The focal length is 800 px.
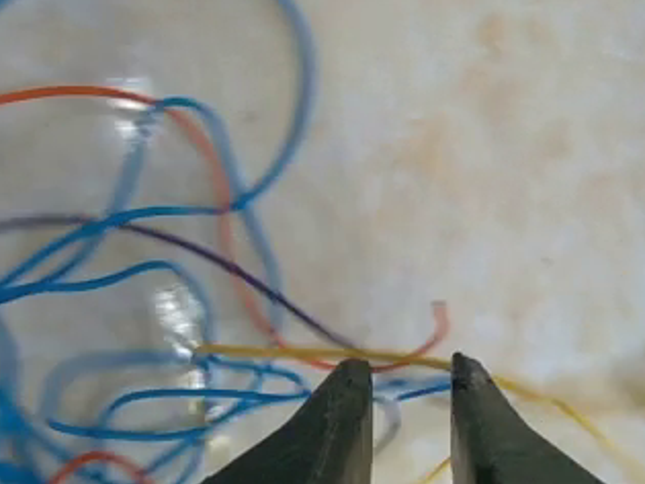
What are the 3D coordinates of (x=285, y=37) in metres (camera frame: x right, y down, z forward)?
(-0.009, -0.054, 0.219)

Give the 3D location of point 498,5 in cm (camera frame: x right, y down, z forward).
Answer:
(5.9, -7.8, 26.3)

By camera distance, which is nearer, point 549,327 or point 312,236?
point 312,236

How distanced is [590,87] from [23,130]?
20.1 cm

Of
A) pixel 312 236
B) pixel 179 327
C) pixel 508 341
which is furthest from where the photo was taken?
pixel 508 341

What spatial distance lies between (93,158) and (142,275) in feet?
0.100

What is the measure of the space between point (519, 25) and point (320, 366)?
0.438 feet

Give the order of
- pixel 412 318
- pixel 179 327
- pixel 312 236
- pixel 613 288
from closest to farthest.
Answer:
pixel 179 327
pixel 312 236
pixel 412 318
pixel 613 288

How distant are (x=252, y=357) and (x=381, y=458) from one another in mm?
60

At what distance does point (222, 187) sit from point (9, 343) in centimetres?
6.3

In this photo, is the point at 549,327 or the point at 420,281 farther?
the point at 549,327

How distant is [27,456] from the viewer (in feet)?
0.622

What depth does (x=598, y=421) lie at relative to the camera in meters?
0.315

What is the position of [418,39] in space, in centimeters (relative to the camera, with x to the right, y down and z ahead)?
(3.0, -6.1, 24.5)

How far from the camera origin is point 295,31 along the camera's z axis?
0.221 meters

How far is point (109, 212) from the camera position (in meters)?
0.196

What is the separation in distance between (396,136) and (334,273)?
4.6cm

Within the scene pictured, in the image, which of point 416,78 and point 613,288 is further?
point 613,288

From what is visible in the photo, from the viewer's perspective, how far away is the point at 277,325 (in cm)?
22.5

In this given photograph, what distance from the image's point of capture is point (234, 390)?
21.9cm

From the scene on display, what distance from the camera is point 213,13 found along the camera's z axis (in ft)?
0.679

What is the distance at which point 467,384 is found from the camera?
0.126 metres

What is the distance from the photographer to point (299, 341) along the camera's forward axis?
9.03 inches
